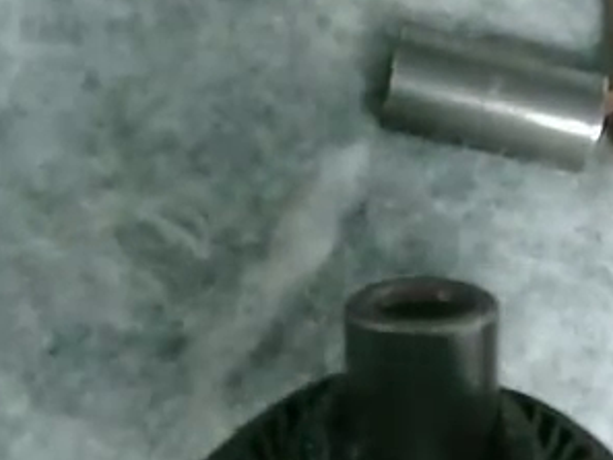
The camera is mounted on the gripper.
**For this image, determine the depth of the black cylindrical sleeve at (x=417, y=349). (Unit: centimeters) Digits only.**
10.4

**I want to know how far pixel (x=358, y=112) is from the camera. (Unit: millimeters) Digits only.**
153

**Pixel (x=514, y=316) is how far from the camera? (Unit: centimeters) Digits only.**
14.7

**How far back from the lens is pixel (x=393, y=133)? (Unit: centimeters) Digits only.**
15.2

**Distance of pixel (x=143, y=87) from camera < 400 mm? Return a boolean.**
true

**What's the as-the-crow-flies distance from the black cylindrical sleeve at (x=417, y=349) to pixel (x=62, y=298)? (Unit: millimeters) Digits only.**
64

